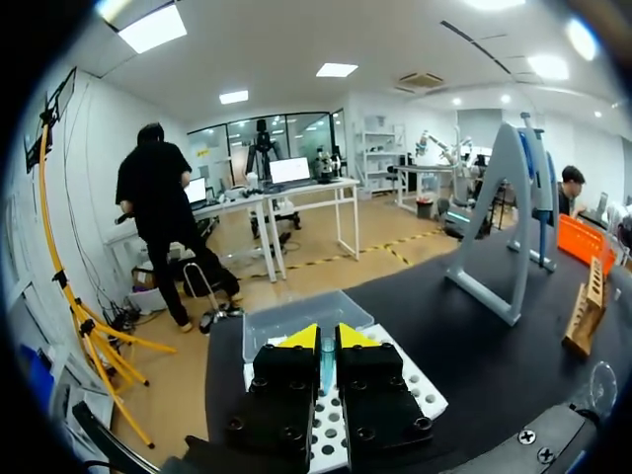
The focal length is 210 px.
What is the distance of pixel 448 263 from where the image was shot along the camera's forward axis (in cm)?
38.4

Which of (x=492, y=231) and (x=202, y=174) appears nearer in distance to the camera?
(x=492, y=231)

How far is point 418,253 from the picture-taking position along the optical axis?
6.560ft

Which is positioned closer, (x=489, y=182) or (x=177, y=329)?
(x=489, y=182)

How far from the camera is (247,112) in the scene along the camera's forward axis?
4.39 meters

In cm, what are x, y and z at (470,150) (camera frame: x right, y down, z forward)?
(238.6, -159.9, 259.5)

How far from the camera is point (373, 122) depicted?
4084 mm

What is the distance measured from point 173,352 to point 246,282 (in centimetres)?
93.2

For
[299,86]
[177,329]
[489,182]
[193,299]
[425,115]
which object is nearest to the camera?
[489,182]

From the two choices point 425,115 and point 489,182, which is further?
point 425,115

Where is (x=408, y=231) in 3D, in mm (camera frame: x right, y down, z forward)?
(1047, -198, 2532)

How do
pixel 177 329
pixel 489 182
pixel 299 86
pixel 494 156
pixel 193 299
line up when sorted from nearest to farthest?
pixel 494 156, pixel 489 182, pixel 177 329, pixel 193 299, pixel 299 86

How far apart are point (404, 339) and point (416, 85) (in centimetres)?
489.5

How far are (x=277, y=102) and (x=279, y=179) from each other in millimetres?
4142

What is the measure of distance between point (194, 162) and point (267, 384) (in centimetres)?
599.1

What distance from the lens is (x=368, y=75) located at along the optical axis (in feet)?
9.63

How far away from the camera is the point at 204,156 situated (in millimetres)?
4450

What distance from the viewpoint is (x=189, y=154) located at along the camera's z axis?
4.19 meters

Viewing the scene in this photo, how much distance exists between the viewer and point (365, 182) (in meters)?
4.39

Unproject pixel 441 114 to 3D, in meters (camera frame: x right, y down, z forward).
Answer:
(3.319, -3.824, 4.449)

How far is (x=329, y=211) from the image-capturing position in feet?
11.76

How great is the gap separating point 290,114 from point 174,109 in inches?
121.73

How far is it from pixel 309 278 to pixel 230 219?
290.6 cm
